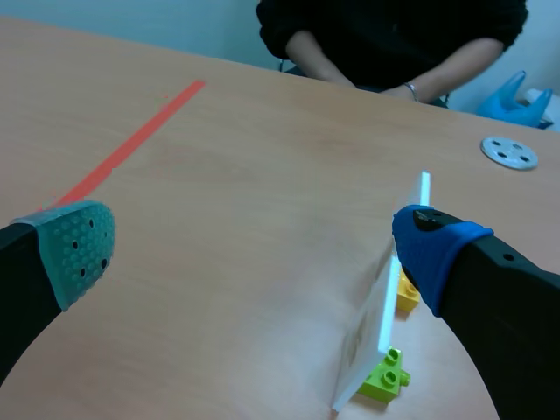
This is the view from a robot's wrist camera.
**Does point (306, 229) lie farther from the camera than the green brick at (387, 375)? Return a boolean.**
true

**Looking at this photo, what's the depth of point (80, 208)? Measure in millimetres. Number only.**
93

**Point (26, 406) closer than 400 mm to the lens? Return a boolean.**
true

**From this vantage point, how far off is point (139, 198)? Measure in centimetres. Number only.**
35.3

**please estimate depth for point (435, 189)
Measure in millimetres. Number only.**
407

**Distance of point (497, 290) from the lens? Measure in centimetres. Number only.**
7.3

